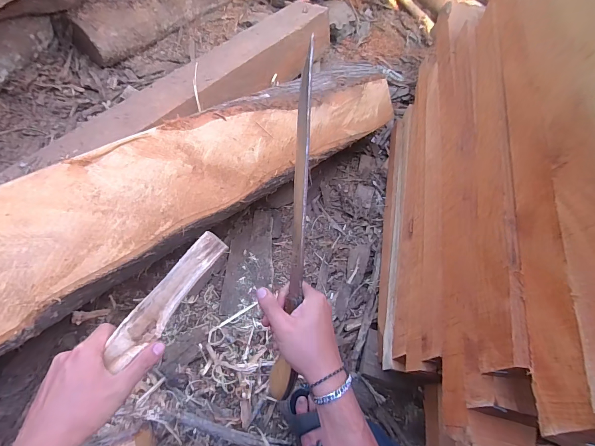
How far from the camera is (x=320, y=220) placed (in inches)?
44.14

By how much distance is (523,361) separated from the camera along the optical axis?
1.241 feet

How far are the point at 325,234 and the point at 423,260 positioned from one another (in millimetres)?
412

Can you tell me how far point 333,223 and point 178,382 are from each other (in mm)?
669

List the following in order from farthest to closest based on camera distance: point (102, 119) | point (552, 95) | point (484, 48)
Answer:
point (102, 119)
point (484, 48)
point (552, 95)

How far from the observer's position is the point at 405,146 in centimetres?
113.3

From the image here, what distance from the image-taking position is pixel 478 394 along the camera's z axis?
44.5 cm

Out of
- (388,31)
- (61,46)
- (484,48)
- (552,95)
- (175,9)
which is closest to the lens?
(552,95)

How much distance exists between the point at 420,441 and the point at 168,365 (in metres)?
0.68

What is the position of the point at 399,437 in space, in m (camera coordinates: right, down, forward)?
(0.261, 0.549, 0.805)

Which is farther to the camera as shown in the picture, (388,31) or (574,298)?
(388,31)

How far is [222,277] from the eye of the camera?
0.97 meters

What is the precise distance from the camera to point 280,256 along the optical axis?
1023 millimetres

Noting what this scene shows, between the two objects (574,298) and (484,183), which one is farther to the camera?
(484,183)

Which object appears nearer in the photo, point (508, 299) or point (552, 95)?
point (508, 299)

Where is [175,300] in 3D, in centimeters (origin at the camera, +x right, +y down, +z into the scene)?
(-13.8, 8.8, 35.7)

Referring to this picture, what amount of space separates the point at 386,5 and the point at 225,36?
1.08m

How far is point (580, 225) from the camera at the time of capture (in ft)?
1.21

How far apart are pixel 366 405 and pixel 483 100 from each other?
79.8cm

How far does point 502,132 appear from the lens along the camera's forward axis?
0.60m

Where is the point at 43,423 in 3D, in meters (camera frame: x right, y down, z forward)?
(-0.231, 0.182, 0.286)

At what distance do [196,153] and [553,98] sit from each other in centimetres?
72.1

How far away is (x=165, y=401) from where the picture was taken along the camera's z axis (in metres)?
0.78
